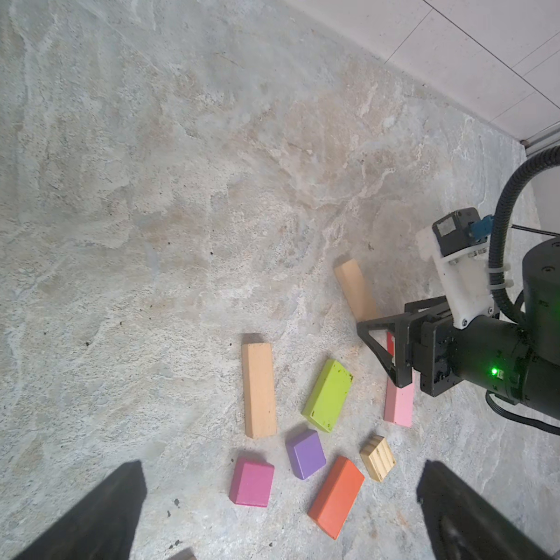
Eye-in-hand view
1. The green block seen at (336, 380), length end to end?
Approximately 6.0 centimetres
2. How wide does the hand have to open to take the green block seen at (336, 380)?
Approximately 3.5 centimetres
3. Measure the width of the magenta cube seen at (252, 477) from the image.
Approximately 3.4 centimetres
4. How far do you reckon the magenta cube seen at (252, 477) is from the pink block seen at (398, 397)?
Approximately 18.8 centimetres
5. which of the magenta cube seen at (252, 477) and the pink block seen at (398, 397) does the camera see from farther away
The pink block
